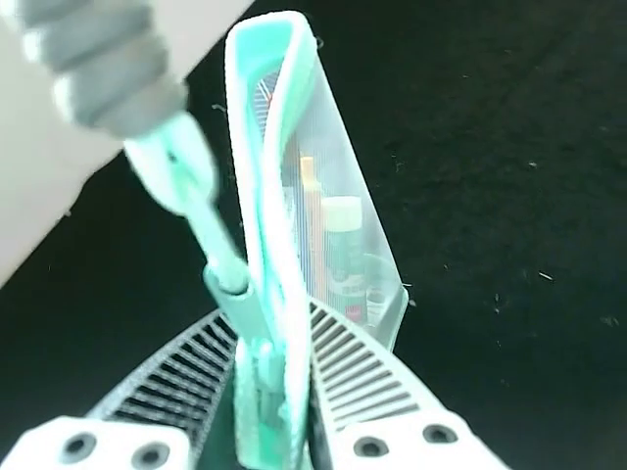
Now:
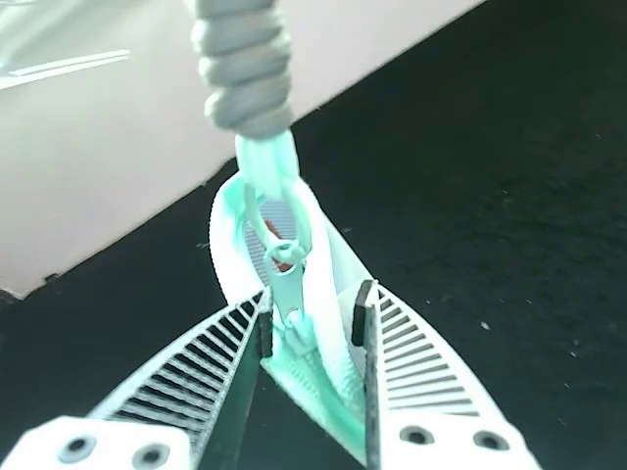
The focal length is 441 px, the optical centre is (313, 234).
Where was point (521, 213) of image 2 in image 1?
[415, 178]
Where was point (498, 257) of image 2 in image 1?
[405, 229]
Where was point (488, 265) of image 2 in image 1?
[398, 240]
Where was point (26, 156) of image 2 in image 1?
out of view
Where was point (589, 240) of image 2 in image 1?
[483, 190]
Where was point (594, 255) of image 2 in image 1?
[491, 204]
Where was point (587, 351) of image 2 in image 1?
[509, 302]
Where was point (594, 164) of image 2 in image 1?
[469, 111]
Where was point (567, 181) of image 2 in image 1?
[449, 134]
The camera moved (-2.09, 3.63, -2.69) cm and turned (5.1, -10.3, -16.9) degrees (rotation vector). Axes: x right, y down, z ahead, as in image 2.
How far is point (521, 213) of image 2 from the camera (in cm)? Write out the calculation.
In image 1: (415, 178)
Lens distortion: small
Without the rotation = (415, 178) rotated by (-5.1, 10.3, 16.9) degrees = (508, 261)
Shift in y = 261 − 213 = 48 px
Pixels from centre = 261 − 234 = 27 px
Depth = (focal length × move down − pixels from centre × move ahead) ÷ shift = (441 × 3.63 − 27 × (-2.69)) ÷ 48 = (1600.83 − (-72.63)) ÷ 48 = 1673.46 ÷ 48 = 34.9 cm
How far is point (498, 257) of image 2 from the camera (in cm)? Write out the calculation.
In image 1: (405, 229)
Lens distortion: small
Without the rotation = (405, 229) rotated by (-5.1, 10.3, 16.9) degrees = (483, 309)
Shift in y = 309 − 257 = 52 px
Pixels from centre = 309 − 234 = 75 px
Depth = (focal length × move down − pixels from centre × move ahead) ÷ shift = (441 × 3.63 − 75 × (-2.69)) ÷ 52 = (1600.83 − (-201.75)) ÷ 52 = 1802.58 ÷ 52 = 34.7 cm
